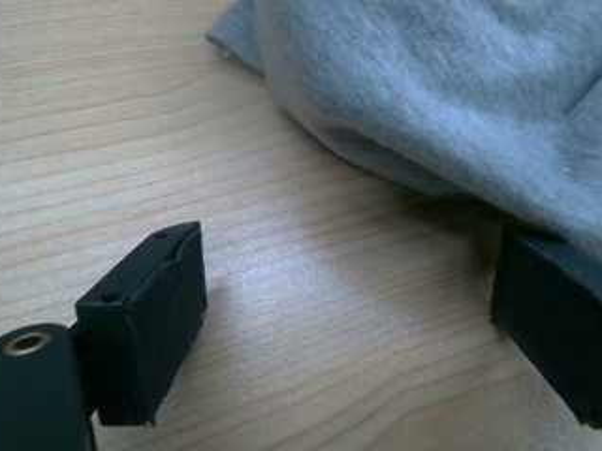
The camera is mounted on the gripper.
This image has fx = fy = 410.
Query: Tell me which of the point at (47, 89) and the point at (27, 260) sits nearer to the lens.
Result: the point at (27, 260)
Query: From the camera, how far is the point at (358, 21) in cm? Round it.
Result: about 8 cm
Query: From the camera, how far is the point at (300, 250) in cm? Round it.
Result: about 11 cm
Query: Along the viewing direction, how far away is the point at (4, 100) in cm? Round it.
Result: about 14 cm
